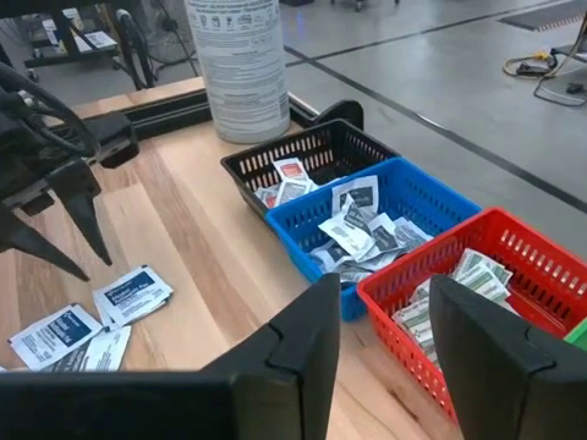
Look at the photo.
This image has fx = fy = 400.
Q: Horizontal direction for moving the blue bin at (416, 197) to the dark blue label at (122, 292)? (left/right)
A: left
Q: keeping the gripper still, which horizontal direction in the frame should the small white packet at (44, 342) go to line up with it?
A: right
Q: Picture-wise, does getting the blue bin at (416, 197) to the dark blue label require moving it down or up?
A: down
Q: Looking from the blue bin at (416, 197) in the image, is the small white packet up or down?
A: down
